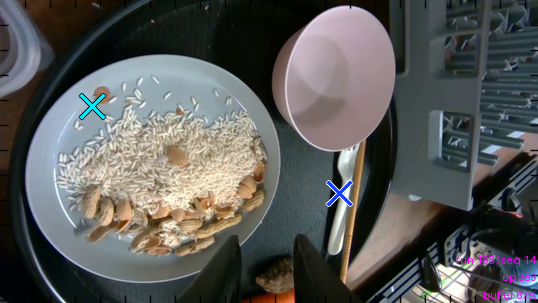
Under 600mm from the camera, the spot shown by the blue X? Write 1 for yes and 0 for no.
1
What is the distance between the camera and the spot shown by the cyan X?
190mm
